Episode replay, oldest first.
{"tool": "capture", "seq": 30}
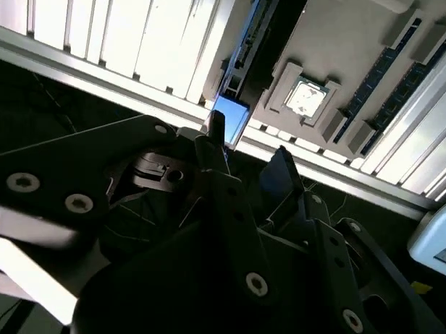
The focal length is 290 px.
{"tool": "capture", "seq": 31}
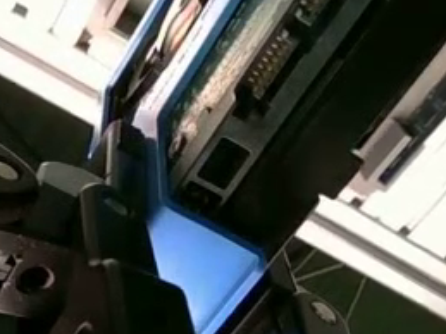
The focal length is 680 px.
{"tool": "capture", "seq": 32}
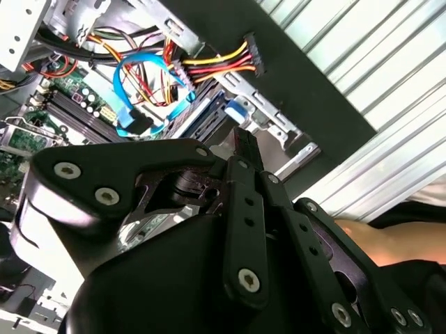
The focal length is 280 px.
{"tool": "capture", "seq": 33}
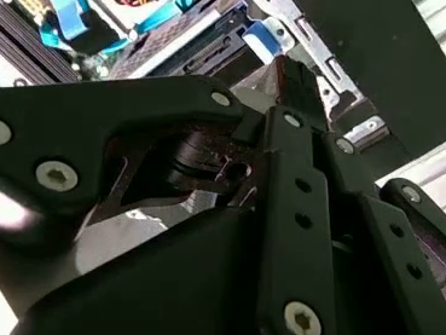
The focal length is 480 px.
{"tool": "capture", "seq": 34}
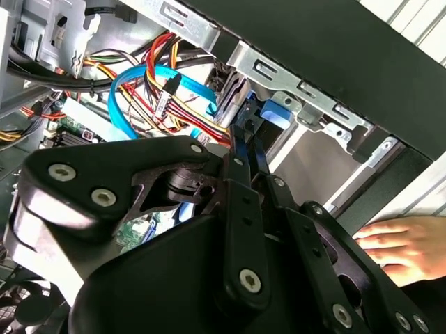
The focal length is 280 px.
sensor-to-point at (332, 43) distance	119 millimetres.
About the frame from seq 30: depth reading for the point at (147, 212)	1506 millimetres.
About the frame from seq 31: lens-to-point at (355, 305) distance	1541 millimetres.
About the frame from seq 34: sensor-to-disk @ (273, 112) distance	145 millimetres.
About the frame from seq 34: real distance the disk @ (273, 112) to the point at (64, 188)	108 millimetres.
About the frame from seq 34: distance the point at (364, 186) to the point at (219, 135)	88 millimetres.
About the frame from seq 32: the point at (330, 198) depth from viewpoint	446 millimetres.
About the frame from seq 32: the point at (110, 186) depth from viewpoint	75 millimetres.
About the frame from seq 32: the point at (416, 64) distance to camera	337 millimetres.
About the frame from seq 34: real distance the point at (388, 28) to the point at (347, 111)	39 millimetres.
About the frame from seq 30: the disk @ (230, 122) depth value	175 millimetres.
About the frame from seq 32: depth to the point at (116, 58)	269 millimetres.
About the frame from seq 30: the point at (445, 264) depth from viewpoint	398 millimetres.
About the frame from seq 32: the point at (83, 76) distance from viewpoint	337 millimetres.
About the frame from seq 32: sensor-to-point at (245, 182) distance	111 millimetres.
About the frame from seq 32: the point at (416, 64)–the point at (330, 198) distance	220 millimetres.
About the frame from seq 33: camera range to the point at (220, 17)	209 millimetres.
